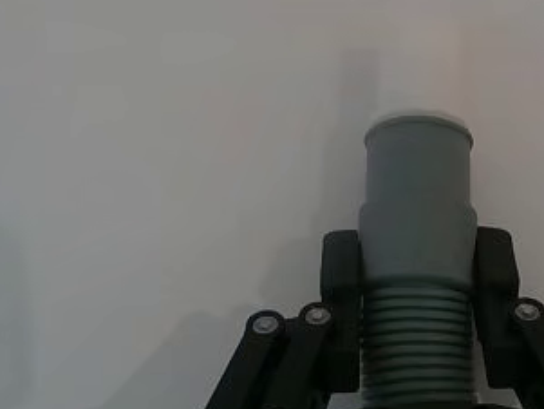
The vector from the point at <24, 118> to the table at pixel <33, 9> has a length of 3.8 cm.
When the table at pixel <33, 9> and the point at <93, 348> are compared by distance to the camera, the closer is the point at <93, 348>.
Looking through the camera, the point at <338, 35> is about 21.0 cm away.
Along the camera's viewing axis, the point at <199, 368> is 18.7 cm out.
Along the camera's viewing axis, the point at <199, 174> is 20.3 cm out.
